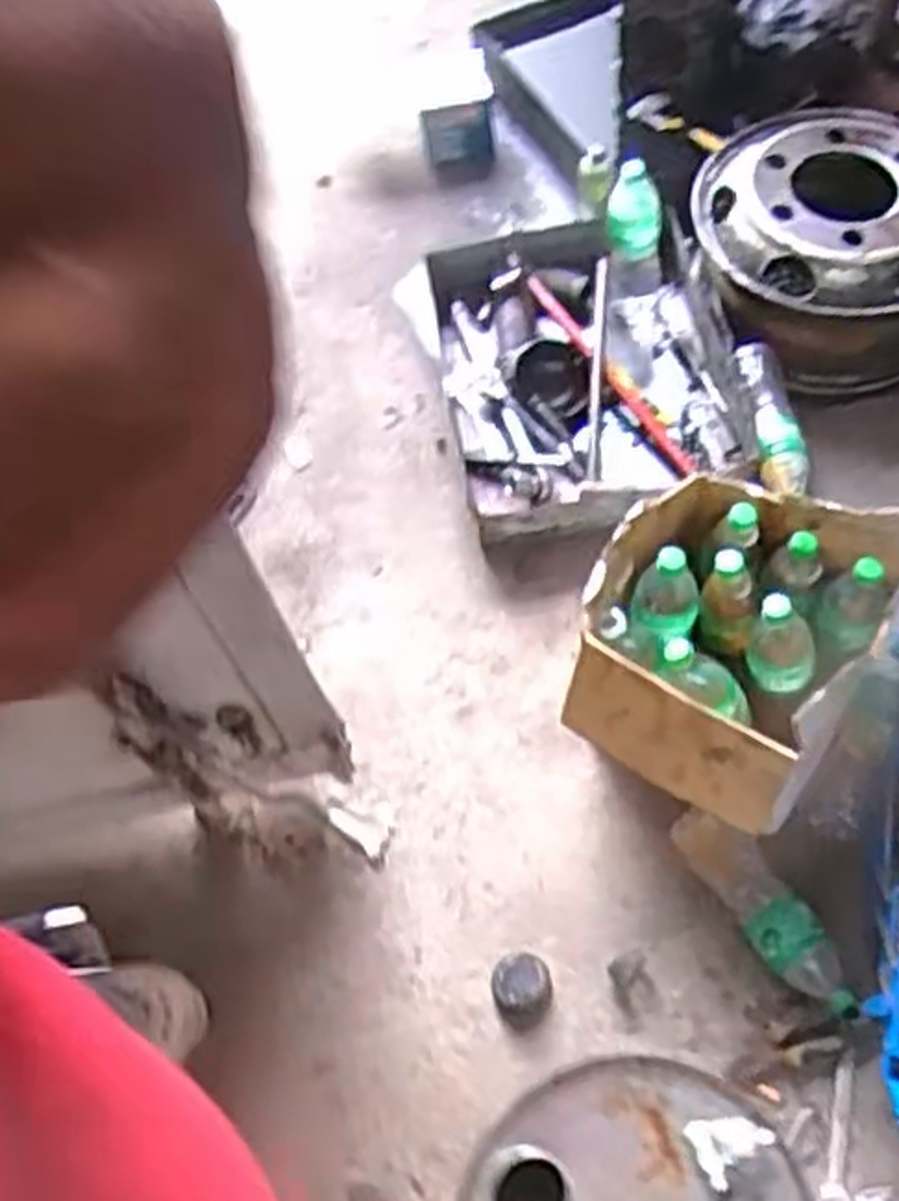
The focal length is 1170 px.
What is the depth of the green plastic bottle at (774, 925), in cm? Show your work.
Edge pixels: (692, 810), (845, 1013)
Real size ≈ 29.0 cm
Apparent size = √((845 - 692)² + (1013 - 810)²) = 254 px
Distance from the camera = focal length × real size / apparent size = 1170 × 29.0 / 254 = 133.6 cm
